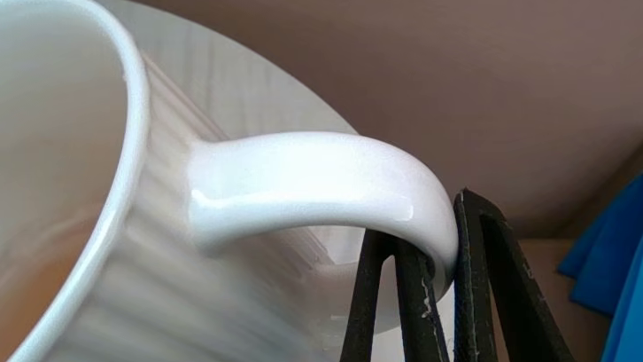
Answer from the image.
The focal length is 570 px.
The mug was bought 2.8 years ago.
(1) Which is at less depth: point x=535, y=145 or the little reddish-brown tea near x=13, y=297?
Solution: The little reddish-brown tea near x=13, y=297
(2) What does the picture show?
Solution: A close-up of a white mug with black gripper fingers at its handle and some blue material off to the right.
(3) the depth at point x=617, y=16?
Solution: 38.7 centimeters
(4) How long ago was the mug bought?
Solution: It was bought 2.8 years ago.
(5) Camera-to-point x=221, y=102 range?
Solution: 34.3 centimeters
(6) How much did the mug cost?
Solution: Can't tell from the photo.
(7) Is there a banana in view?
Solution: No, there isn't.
